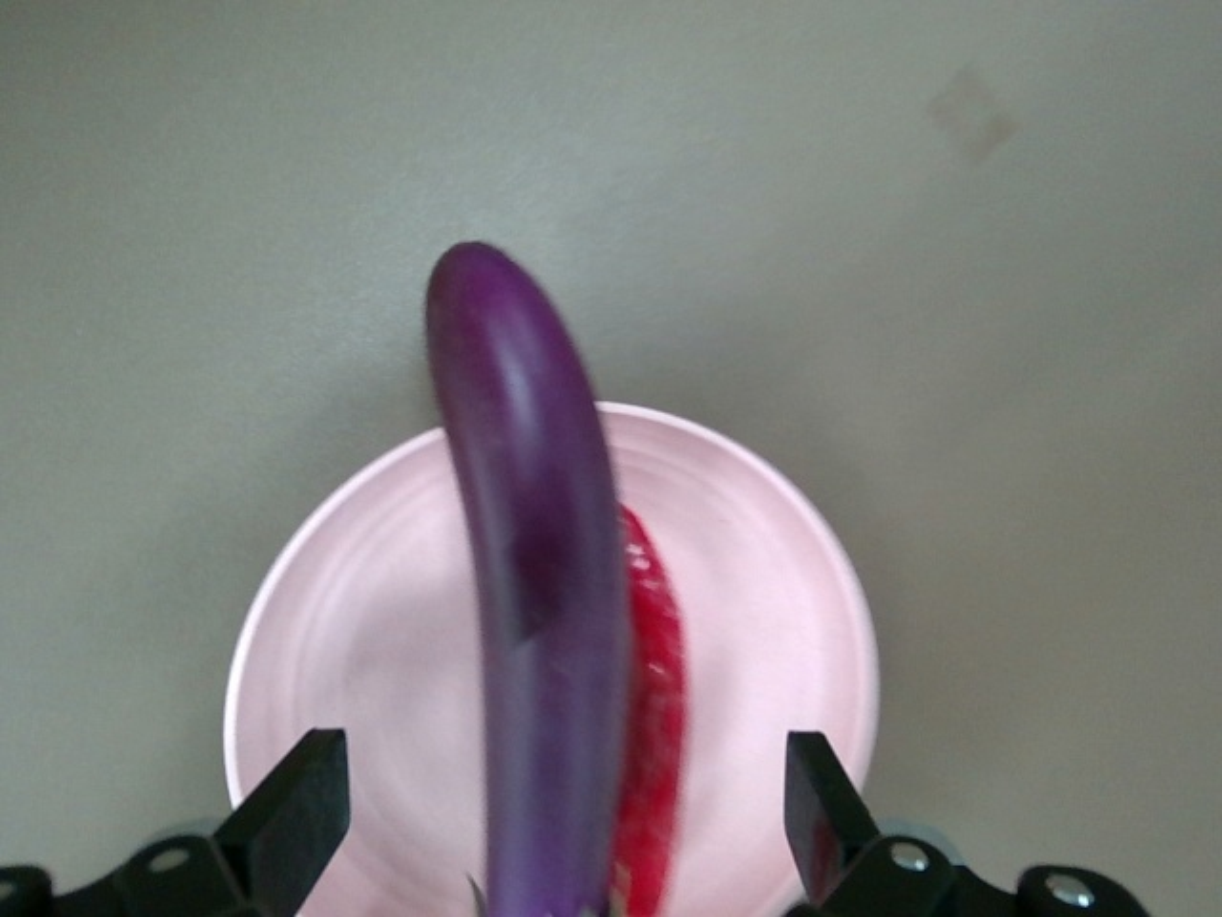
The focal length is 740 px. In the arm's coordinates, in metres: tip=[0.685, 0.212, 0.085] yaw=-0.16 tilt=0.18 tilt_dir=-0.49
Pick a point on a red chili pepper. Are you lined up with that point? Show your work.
Red chili pepper: pixel (646, 820)
Spot straight below the gripper: (559, 694)
Error right in the image ≈ 0.027 m
Error up in the image ≈ -0.057 m
Image right, in the arm's axes = (cos(yaw), sin(yaw)) = (cos(-0.16), sin(-0.16)) = (0.987, -0.159)
Image up, in the arm's axes = (-sin(yaw), cos(yaw)) = (0.159, 0.987)
Move = error right * image right + error up * image up = 0.027 * (0.987, -0.159) + (-0.057) * (0.159, 0.987) = (0.018, -0.061) m
New position = tip + move = (0.685, 0.212) + (0.018, -0.061) = (0.703, 0.151) m
Length of the move = sqrt(0.018^2 + (-0.061)^2) = 0.064 m
Lined up (within 0.02 m)? 0.064 >= 0.02, so no
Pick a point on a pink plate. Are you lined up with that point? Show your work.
Pink plate: pixel (358, 635)
Spot straight below the gripper: (559, 694)
Error right in the image ≈ -0.059 m
Error up in the image ≈ 0.001 m
Image right, in the arm's axes = (cos(yaw), sin(yaw)) = (cos(-0.16), sin(-0.16)) = (0.987, -0.159)
Image up, in the arm's axes = (-sin(yaw), cos(yaw)) = (0.159, 0.987)
Move = error right * image right + error up * image up = -0.059 * (0.987, -0.159) + 0.001 * (0.159, 0.987) = (-0.058, 0.010) m
New position = tip + move = (0.685, 0.212) + (-0.058, 0.010) = (0.627, 0.222) m
Length of the move = sqrt((-0.058)^2 + 0.010^2) = 0.059 m
Lined up (within 0.02 m)? 0.059 >= 0.02, so no
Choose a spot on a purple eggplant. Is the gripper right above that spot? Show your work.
Purple eggplant: pixel (516, 396)
Spot straight below the gripper: (559, 694)
Error right in the image ≈ -0.007 m
Error up in the image ≈ 0.077 m
Image right, in the arm's axes = (cos(yaw), sin(yaw)) = (cos(-0.16), sin(-0.16)) = (0.987, -0.159)
Image up, in the arm's axes = (-sin(yaw), cos(yaw)) = (0.159, 0.987)
Move = error right * image right + error up * image up = -0.007 * (0.987, -0.159) + 0.077 * (0.159, 0.987) = (0.005, 0.077) m
New position = tip + move = (0.685, 0.212) + (0.005, 0.077) = (0.690, 0.289) m
Length of the move = sqrt(0.005^2 + 0.077^2) = 0.077 m
Lined up (within 0.02 m)? 0.077 >= 0.02, so no
